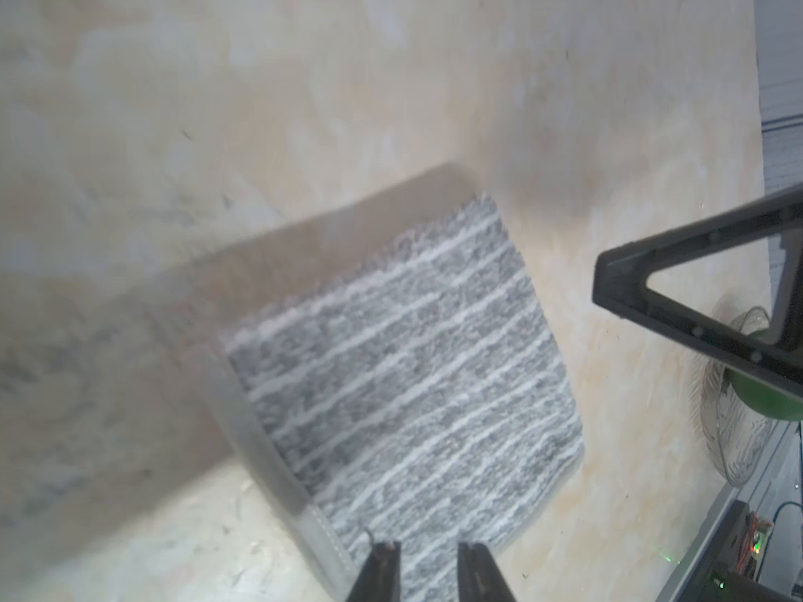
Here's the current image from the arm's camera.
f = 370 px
jaw tips to the square dishcloth @ (405, 388) forward along the gripper's pointing direction (centimeters)	4
Camera frame vertical offset sign from the gripper axis for the square dishcloth @ (405, 388)	up
